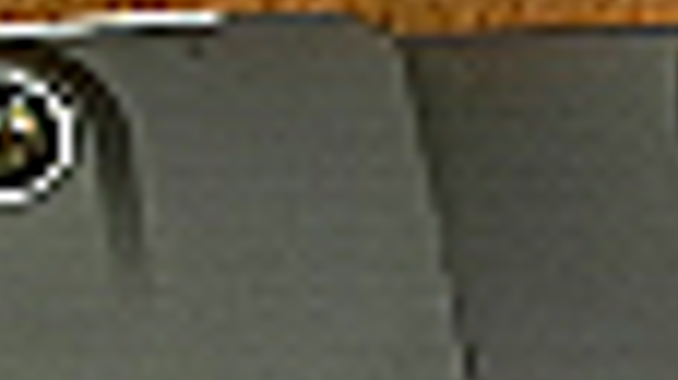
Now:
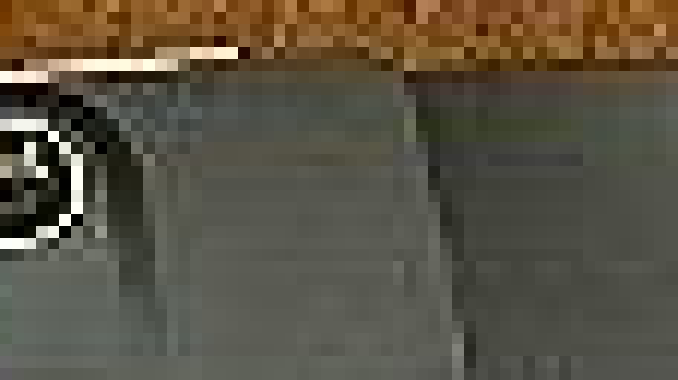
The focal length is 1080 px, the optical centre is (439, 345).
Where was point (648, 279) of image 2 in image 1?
[637, 240]
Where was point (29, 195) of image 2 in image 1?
[16, 149]
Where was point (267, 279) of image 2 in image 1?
[256, 233]
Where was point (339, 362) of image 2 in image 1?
[327, 316]
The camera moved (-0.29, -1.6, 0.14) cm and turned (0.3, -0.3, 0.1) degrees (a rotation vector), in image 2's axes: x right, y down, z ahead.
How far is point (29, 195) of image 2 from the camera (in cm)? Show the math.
Same point in image 1: (16, 149)
Lens distortion: small
With the camera's turn undone = (16, 149) rotated by (-0.3, 0.3, -0.1) degrees = (23, 156)
Parallax in y = 156 - 195 = -39 px
Pixels from centre = 156 - 345 = -189 px
Depth = (focal length × move down - pixels from centre × move ahead) / parallax = (1080 × (-1.6) - (-189) × 0.14) / (-39) = (-1728 - (-26.46)) / (-39) = -1701.54 / (-39) = 43.6 cm
